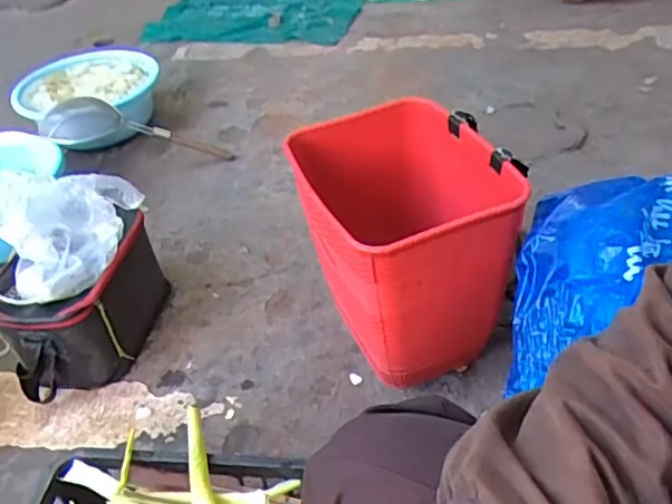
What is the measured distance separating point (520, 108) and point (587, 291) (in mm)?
1130

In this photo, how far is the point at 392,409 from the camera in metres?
0.495

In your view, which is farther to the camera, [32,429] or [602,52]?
[602,52]

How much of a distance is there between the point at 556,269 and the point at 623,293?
0.084m

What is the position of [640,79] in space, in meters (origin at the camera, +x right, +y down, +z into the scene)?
(0.870, -0.493, 1.833)

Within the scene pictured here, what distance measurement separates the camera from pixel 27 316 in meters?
1.036

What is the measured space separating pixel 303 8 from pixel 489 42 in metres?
0.748

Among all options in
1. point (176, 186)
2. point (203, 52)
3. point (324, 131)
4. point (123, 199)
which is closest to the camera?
point (324, 131)

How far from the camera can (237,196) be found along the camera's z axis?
1583 mm

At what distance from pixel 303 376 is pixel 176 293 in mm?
351

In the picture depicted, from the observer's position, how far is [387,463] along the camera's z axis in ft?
1.463

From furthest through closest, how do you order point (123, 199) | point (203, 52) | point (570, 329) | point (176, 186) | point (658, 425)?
point (203, 52)
point (176, 186)
point (123, 199)
point (570, 329)
point (658, 425)

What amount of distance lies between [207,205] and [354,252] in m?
0.793

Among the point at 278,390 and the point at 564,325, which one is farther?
the point at 278,390

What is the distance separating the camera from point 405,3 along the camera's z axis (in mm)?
2569

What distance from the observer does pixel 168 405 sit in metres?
1.086

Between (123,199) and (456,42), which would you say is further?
(456,42)

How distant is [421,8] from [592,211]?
190.9 cm

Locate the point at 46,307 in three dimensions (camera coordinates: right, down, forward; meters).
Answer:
(-0.470, 0.090, 1.051)

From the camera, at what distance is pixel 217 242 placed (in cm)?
142.7

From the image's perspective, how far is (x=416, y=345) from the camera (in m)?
0.977

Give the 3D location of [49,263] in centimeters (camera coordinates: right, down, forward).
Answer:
(-46.4, 1.9, 105.0)

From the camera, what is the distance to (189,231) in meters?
1.471
